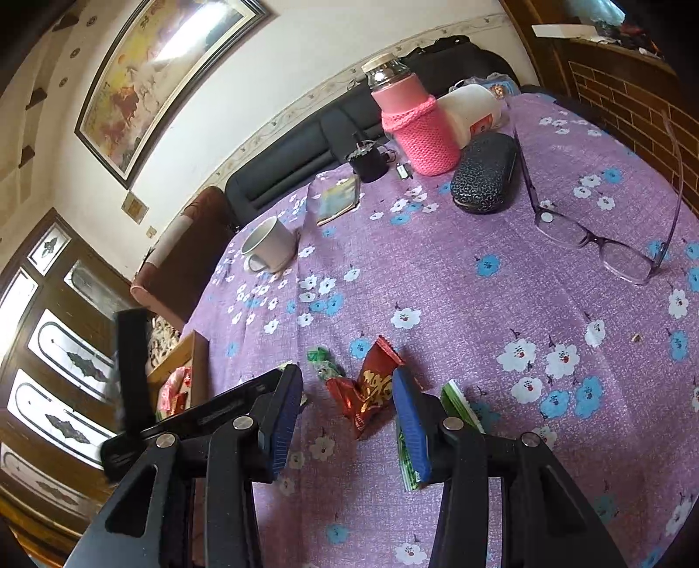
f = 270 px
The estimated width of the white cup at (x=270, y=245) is 8.8cm.
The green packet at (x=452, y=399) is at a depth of 14.8cm.
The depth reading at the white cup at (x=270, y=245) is 40.4cm.
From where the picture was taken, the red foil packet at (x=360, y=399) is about 18.6cm away.
